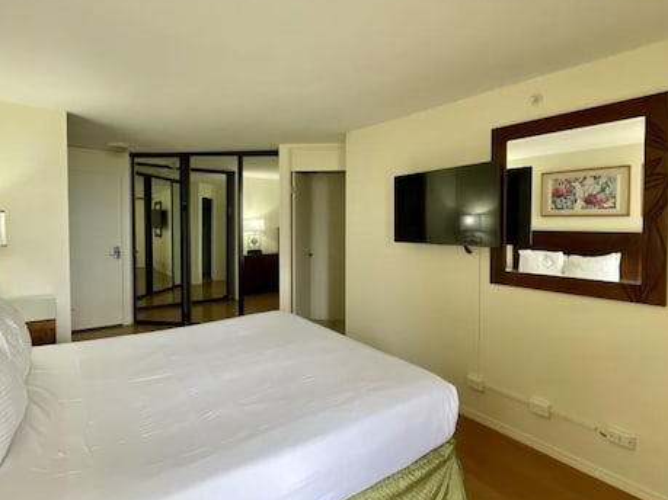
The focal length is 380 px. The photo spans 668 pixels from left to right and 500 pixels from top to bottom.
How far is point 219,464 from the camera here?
1266mm

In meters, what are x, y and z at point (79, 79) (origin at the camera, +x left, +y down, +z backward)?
(1.66, -1.12, -2.49)

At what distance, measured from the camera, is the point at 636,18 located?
169 cm

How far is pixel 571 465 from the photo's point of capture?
2.36m

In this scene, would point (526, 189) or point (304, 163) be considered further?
point (304, 163)

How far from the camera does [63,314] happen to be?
3399 millimetres

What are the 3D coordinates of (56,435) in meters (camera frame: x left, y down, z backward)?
(1.01, 0.67, -1.43)

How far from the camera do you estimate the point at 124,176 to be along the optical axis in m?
5.01

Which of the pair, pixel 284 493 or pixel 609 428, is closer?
pixel 284 493

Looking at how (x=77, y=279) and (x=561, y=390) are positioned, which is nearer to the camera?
(x=561, y=390)

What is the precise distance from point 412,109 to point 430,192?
78 centimetres

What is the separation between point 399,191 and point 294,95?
1162 millimetres

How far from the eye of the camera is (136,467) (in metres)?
1.27

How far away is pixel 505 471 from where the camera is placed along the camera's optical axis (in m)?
2.31

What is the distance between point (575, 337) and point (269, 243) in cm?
477

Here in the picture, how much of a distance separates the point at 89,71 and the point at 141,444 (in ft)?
7.23

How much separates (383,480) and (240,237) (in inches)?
160

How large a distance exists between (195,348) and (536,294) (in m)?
2.18

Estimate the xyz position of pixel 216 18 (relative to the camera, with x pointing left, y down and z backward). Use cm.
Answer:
(54, -106, -172)

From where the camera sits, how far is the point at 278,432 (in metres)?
1.44

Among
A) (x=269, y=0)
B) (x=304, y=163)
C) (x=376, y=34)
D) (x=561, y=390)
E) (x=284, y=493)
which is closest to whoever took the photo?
(x=284, y=493)

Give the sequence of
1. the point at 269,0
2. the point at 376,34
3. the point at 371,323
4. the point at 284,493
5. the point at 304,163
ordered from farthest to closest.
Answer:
the point at 304,163 → the point at 371,323 → the point at 376,34 → the point at 269,0 → the point at 284,493

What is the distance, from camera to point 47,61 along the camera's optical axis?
2.21m
